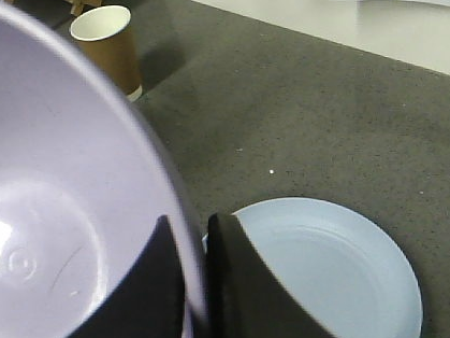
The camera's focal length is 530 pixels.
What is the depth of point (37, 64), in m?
0.14
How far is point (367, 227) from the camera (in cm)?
53.6
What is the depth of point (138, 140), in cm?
11.1
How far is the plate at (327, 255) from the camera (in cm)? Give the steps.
Actual size ≈ 19.4 cm
Endpoints: (267, 200), (418, 337)
Apparent size = √((418 − 267)² + (337 − 200)²) = 204 px
Distance from the camera = focal length × actual size ÷ apparent size = 530 × 19.4 ÷ 204 = 50.4 cm
